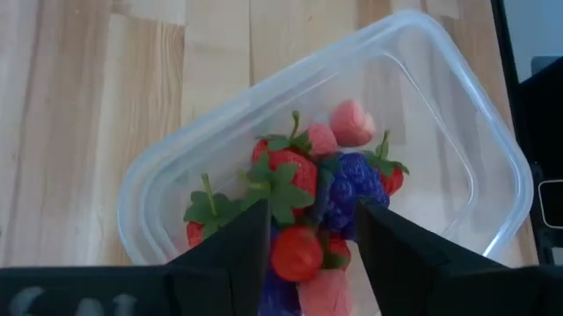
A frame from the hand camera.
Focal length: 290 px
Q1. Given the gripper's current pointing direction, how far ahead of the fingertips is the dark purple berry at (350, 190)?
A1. 4 centimetres

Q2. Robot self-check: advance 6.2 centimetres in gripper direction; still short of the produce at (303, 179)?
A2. No

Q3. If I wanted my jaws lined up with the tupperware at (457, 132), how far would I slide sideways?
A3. 15 centimetres right

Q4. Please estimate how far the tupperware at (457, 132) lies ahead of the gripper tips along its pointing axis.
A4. 15 centimetres

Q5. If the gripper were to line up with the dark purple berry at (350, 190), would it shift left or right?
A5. Right

